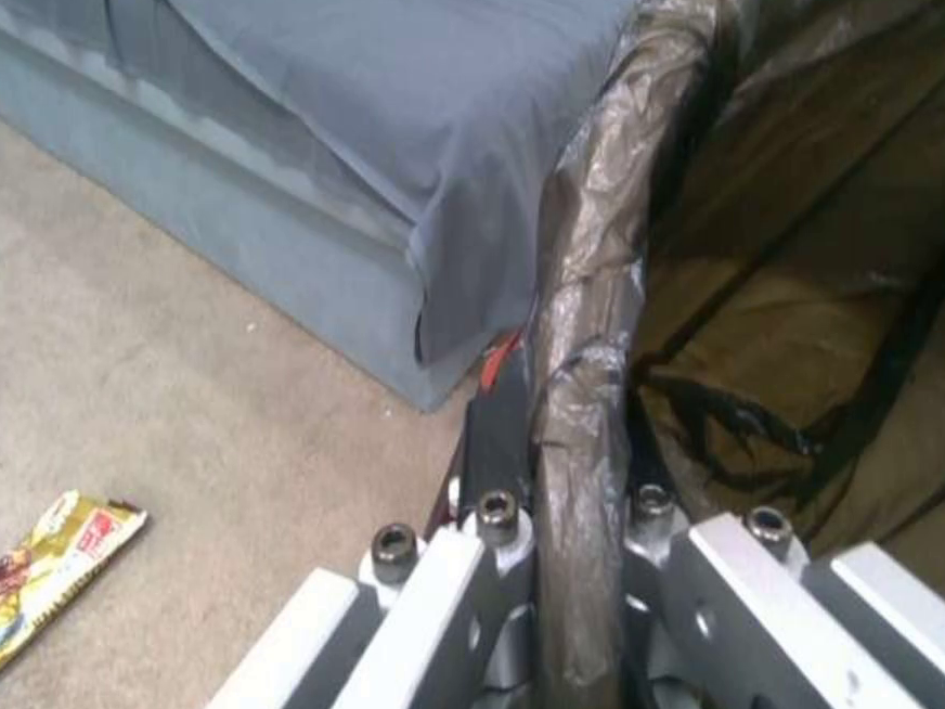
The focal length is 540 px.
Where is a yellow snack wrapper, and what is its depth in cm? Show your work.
Location: (43, 577)
Edge pixels: (13, 549), (67, 604)
Span in the image = √((67 - 13)² + (604 - 549)²) = 77 px
Real span ≈ 7.3 cm
Depth = focal length × real span / span in the image = 540 × 7.3 / 77 = 51.2 cm
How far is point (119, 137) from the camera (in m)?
0.766
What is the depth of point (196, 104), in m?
0.612
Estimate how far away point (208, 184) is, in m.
0.696
